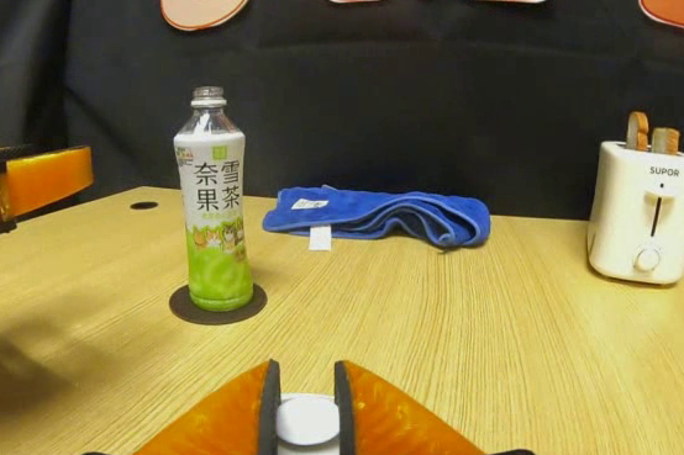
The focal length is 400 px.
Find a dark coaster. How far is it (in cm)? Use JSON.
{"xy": [180, 303], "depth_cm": 37.6}
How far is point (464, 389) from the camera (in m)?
0.228
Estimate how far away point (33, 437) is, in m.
0.166
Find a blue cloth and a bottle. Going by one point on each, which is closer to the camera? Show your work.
Blue cloth: at (443, 220), depth: about 50.5 cm
Bottle: at (208, 143), depth: about 30.2 cm
Compare the depths: 30.2 < 50.5
Closer to the camera: bottle
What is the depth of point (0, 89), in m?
0.774
